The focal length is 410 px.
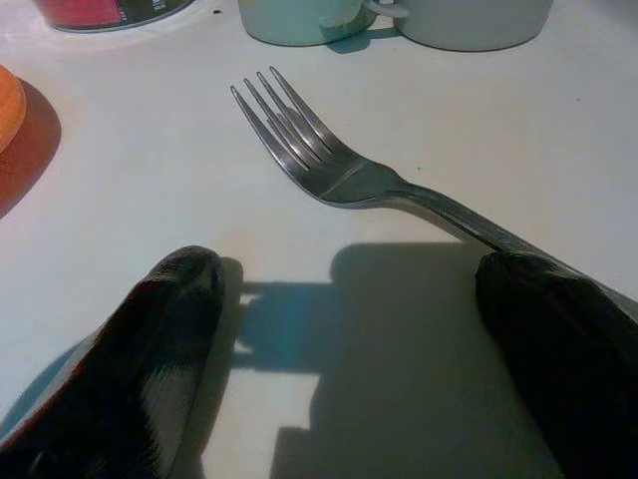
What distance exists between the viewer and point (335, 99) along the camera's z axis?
17.1cm

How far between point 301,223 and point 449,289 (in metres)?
0.05

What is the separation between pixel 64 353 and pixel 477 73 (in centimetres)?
18.5

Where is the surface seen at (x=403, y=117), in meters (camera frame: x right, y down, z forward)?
(0.034, -0.046, 0.158)

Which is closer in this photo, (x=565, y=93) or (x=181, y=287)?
(x=181, y=287)

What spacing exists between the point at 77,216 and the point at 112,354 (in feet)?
0.30

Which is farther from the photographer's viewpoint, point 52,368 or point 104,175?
point 104,175

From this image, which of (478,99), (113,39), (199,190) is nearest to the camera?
(199,190)

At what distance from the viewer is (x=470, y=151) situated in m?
0.14

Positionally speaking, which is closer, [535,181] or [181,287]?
[181,287]

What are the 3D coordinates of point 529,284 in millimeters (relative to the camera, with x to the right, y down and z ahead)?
(42, 10, 78)

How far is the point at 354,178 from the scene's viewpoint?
13.2cm

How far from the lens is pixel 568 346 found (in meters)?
0.07

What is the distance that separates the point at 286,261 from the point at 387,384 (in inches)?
1.70

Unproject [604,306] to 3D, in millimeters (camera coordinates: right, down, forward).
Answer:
(49, 12, 68)

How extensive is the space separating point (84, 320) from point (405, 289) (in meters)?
0.09

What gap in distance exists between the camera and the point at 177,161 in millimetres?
150

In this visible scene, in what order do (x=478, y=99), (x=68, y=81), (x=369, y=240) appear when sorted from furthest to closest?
(x=68, y=81) → (x=478, y=99) → (x=369, y=240)

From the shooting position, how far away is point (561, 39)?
190 mm

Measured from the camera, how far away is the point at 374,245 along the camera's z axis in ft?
0.38

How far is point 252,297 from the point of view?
0.353 ft

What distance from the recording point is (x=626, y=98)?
154 mm

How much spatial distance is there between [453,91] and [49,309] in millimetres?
164
